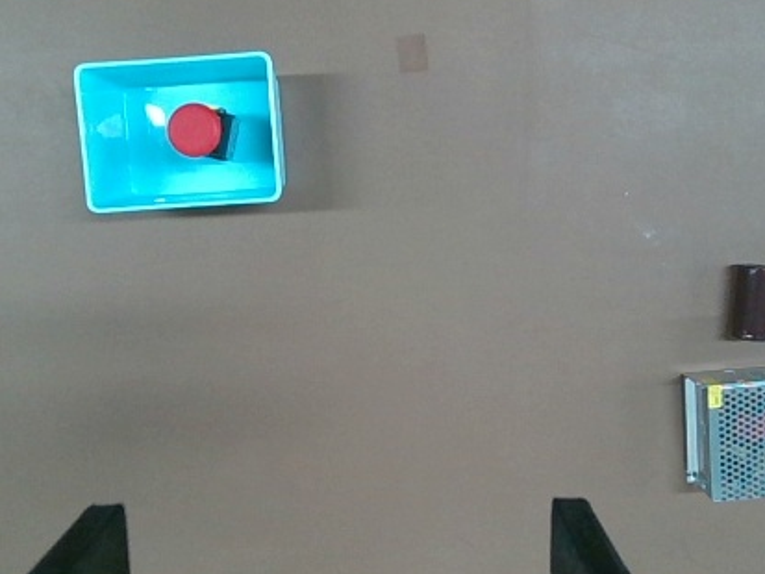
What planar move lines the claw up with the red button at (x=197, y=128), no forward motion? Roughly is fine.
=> The horizontal and vertical correction to target the red button at (x=197, y=128) is 13 centimetres to the left and 12 centimetres up.
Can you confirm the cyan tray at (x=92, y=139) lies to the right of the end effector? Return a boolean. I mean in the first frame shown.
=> false
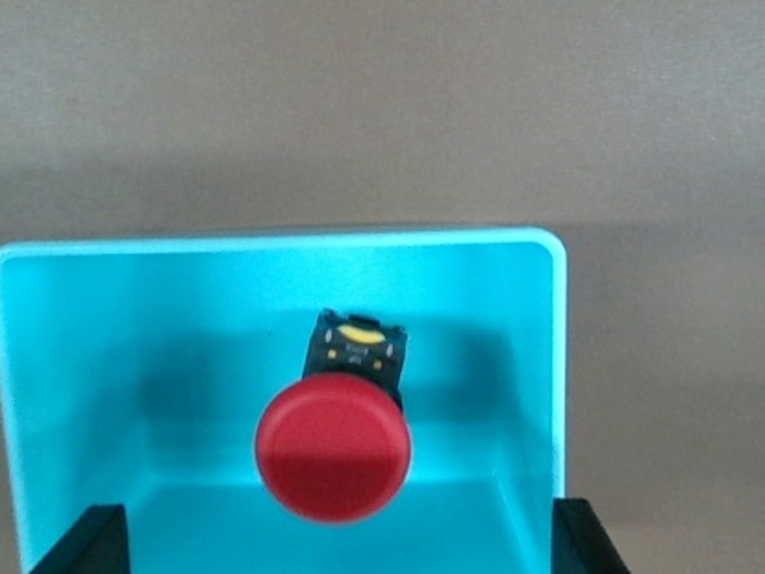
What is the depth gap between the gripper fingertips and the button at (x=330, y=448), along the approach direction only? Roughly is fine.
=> The fingertips would draw level with the button at (x=330, y=448) after a forward move of 1 centimetre.
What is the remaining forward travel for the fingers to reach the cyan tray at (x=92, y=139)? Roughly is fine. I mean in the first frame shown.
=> The axial distance from the jaws to the cyan tray at (x=92, y=139) is 37 centimetres.
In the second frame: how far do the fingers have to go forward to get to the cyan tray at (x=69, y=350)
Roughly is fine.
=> Depth-wise, along the approach, the cyan tray at (x=69, y=350) lies in front of the fingers by 4 centimetres.
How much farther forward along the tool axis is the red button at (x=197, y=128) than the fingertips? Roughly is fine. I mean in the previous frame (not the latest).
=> The along-axis distance from the fingertips to the red button at (x=197, y=128) works out to 36 centimetres.
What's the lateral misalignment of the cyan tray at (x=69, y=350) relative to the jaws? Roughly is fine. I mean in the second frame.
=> The side-to-side move that centers the gripper on the cyan tray at (x=69, y=350) is 8 centimetres to the left.
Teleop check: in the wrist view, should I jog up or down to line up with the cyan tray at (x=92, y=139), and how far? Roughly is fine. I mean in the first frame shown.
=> On the wrist cam picture, the cyan tray at (x=92, y=139) is away from where the fingers aim, vertically, by 11 centimetres up.
